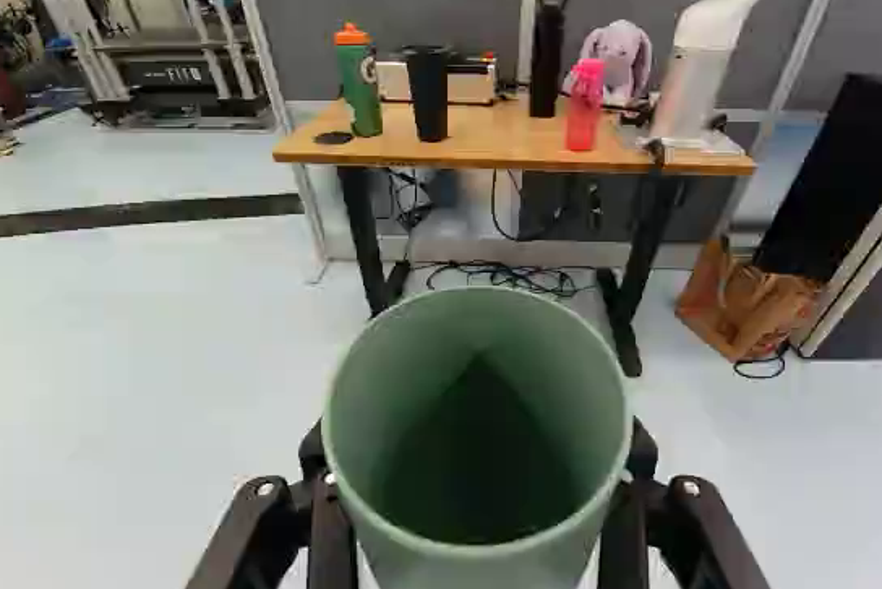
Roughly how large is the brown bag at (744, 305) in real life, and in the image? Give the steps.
Physical span ≈ 30.3 cm
Endpoints: (721, 354), (761, 271)
Apparent span = √((761 − 721)² + (354 − 271)²) = 92 px
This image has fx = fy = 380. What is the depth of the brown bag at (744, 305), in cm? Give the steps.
Distance from the camera = focal length × physical span / apparent span = 380 × 30.3 / 92 = 125.2 cm
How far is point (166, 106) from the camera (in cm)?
311.6
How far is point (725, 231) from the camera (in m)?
1.572
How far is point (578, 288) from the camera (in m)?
1.533
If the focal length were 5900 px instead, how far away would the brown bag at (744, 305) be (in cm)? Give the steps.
Distance from the camera = focal length × physical span / apparent span = 5900 × 30.3 / 92 = 1943.2 cm
